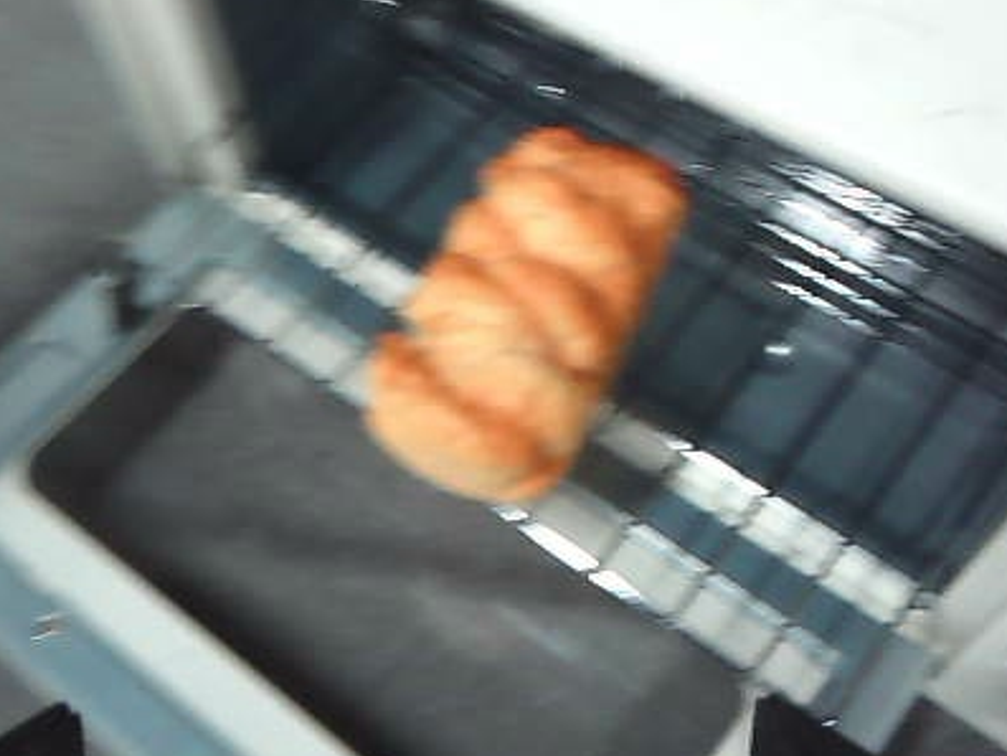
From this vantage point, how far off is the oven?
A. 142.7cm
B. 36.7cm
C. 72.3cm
B
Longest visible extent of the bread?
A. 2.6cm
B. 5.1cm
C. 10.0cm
C
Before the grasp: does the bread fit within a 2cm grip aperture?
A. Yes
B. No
B
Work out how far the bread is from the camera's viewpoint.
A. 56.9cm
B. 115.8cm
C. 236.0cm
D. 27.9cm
D
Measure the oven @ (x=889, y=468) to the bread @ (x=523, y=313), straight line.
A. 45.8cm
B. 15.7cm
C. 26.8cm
B
